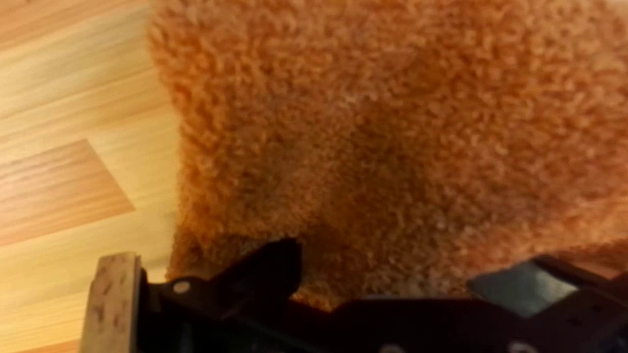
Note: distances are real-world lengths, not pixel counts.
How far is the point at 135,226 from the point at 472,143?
0.122m

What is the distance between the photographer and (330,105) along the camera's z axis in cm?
10.9

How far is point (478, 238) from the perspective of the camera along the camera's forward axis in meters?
0.111

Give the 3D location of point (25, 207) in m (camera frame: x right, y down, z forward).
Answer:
(-0.107, 0.011, 0.134)

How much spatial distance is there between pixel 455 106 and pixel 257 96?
0.186ft

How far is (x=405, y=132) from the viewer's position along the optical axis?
0.108 meters

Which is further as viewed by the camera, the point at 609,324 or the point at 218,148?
the point at 218,148

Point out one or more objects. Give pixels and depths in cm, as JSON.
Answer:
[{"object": "counter", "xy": [73, 108], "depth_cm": 11.2}, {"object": "orange towel", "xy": [392, 137], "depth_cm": 11.0}]

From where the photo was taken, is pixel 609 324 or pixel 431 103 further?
pixel 431 103

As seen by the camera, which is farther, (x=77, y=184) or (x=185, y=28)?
(x=77, y=184)

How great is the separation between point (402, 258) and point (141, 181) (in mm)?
92

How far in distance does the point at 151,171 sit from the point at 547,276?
128mm

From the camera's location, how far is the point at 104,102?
0.111 metres

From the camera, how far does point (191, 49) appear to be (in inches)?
3.96

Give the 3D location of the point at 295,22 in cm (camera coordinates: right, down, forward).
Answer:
(-0.5, -4.2, 9.7)

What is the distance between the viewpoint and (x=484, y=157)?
0.337ft

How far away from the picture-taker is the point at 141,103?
0.112 metres

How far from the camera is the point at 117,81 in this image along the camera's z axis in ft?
0.354
